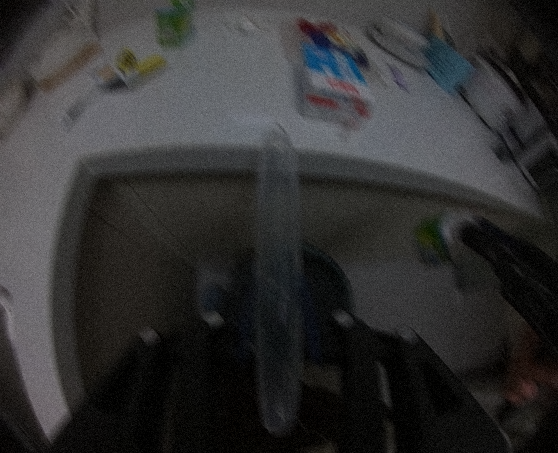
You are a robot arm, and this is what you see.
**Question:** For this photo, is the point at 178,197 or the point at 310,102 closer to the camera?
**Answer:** The point at 310,102.

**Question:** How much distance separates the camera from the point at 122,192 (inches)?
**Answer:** 9.8in.

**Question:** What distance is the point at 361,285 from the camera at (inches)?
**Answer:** Maybe 40.4in.

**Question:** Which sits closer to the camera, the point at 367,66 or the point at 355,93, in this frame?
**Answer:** The point at 355,93 is nearer the lens.

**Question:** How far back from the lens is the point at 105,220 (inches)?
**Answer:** I'd estimate 9.1in.

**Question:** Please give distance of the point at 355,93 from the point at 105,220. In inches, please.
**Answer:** Somewhere around 13.5in.

